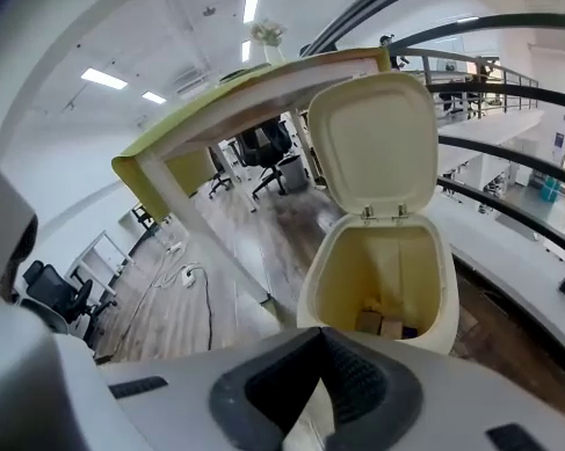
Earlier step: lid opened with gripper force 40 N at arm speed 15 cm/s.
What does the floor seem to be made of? The floor seems to be made of wood or wood-look planks.
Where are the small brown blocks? The small brown blocks are inside the open cream-colored bin.
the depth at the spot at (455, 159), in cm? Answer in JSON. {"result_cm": 126.7}
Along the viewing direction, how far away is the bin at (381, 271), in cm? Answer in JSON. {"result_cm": 40.2}
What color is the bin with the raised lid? Cream or pale yellow.
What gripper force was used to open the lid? 40 N
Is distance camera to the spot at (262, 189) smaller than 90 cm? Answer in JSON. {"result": false}
